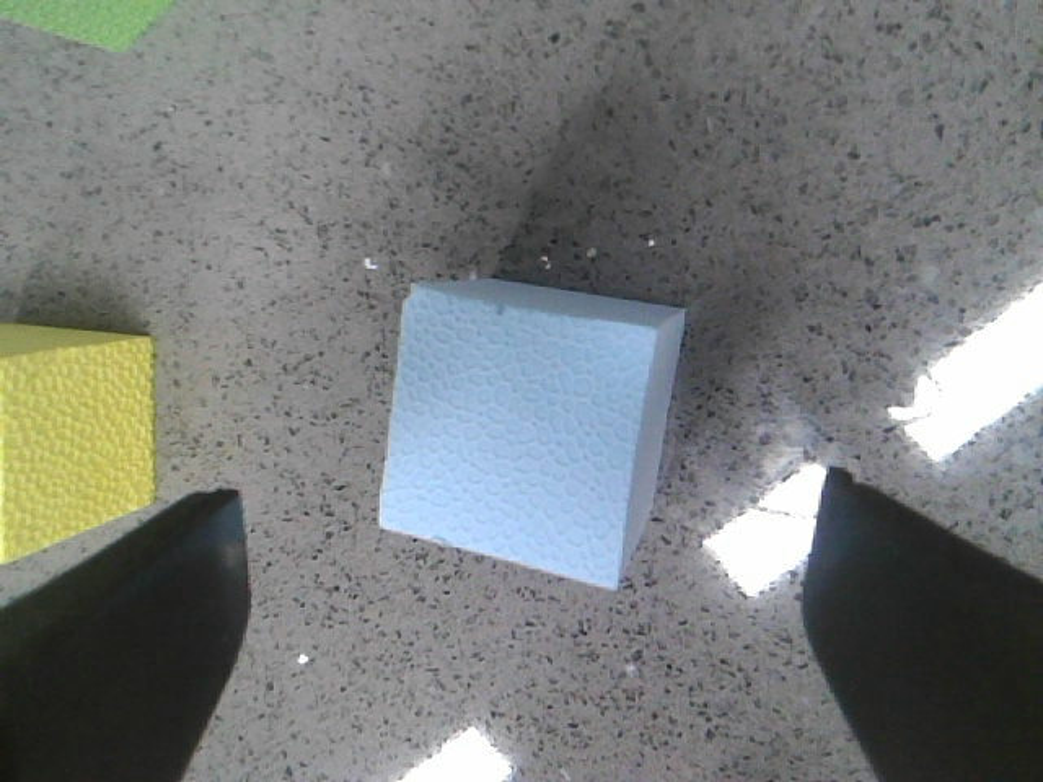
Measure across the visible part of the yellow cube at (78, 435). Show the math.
Physical size ≈ 6.5 cm
Endpoints: (78, 329), (78, 533)
Size in pixels = 533 - 329 = 204 px
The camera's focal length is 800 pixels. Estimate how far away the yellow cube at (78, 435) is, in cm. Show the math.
Depth = focal length · physical size / size in pixels = 800 · 6.5 / 204 = 25.5 cm
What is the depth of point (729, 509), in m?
0.23
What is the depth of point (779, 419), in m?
0.22
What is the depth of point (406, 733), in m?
0.27
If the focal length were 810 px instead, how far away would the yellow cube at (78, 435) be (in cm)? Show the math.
Depth = focal length · physical size / size in pixels = 810 · 6.5 / 204 = 25.8 cm
